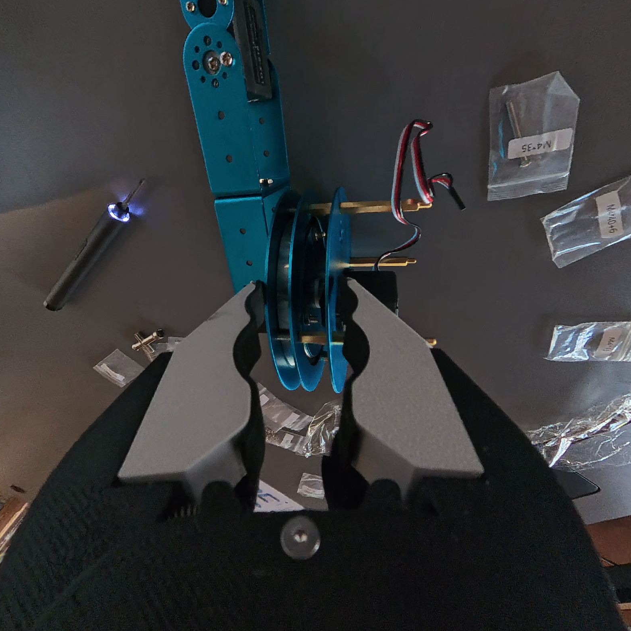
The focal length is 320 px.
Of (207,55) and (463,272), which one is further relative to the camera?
(463,272)

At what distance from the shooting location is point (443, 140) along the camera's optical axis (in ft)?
0.635

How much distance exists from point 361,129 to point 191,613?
0.727ft

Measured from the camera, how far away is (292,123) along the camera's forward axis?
200mm

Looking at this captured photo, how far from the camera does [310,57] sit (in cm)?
17.8

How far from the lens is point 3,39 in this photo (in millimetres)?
194

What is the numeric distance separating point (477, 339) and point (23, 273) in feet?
1.422

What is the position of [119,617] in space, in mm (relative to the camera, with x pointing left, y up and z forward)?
(26, -39, 42)

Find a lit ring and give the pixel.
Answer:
(115,215)

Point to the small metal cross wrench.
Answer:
[146,339]

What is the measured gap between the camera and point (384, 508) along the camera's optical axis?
0.058m

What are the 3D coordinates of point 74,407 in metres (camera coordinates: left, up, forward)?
(0.348, -0.131, 0.456)

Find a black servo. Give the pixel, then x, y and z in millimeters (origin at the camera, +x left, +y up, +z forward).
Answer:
[254, 47], at (28, 124, 146)

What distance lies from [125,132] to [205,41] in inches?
5.00

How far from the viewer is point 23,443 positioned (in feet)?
1.838

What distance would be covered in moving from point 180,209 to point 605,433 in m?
0.425

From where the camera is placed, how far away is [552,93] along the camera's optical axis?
0.169 metres

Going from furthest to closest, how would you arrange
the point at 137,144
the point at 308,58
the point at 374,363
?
the point at 137,144, the point at 308,58, the point at 374,363

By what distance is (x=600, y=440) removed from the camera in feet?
1.040

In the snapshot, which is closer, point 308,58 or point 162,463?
point 162,463
